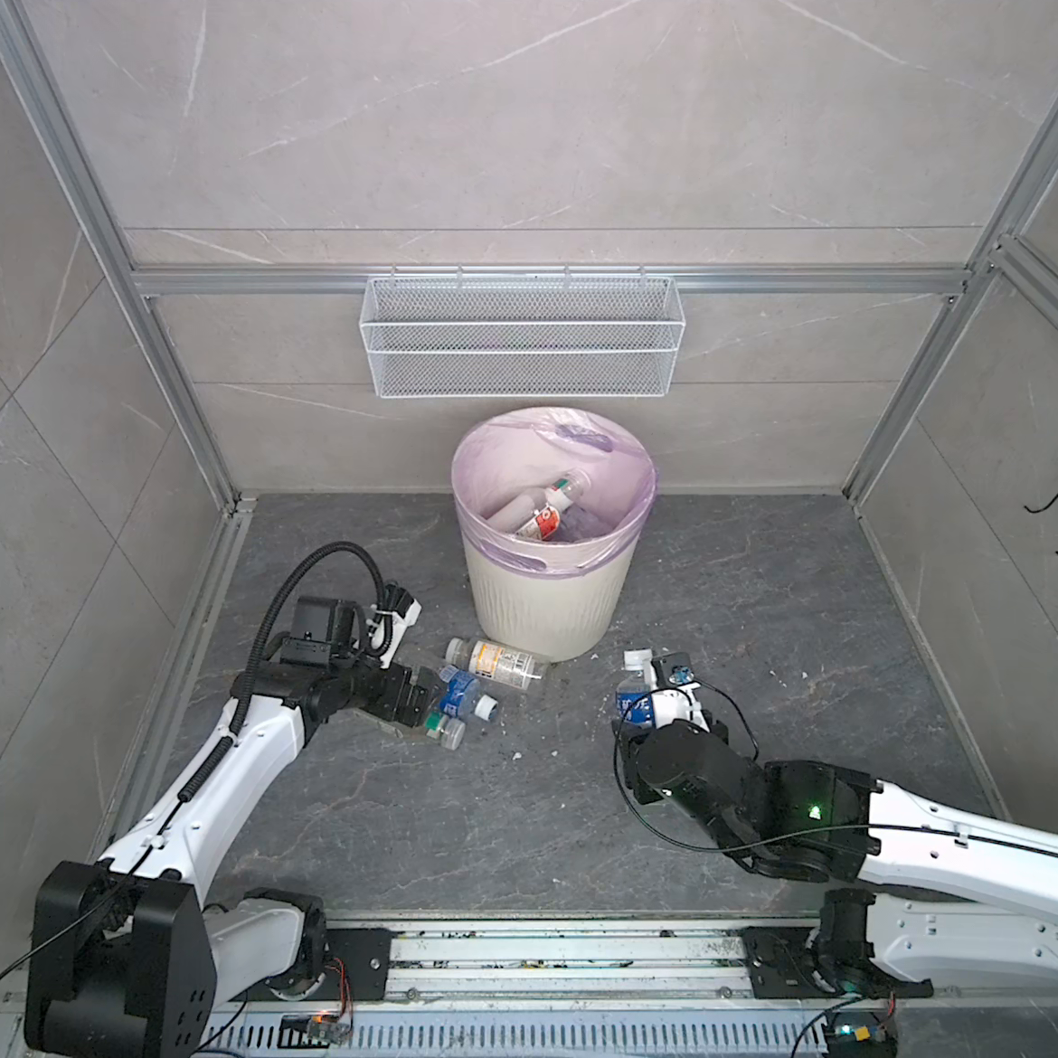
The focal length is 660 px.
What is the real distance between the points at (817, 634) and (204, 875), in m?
0.914
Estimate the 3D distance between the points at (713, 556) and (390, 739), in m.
0.618
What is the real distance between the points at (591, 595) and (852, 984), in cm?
48.7
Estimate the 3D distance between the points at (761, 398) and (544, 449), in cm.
42.0
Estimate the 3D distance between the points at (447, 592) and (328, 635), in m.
0.442
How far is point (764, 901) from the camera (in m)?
0.799
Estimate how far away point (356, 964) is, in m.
0.746
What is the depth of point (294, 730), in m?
0.568
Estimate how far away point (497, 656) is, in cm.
94.5
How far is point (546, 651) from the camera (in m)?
0.980
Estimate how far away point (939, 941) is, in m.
0.582
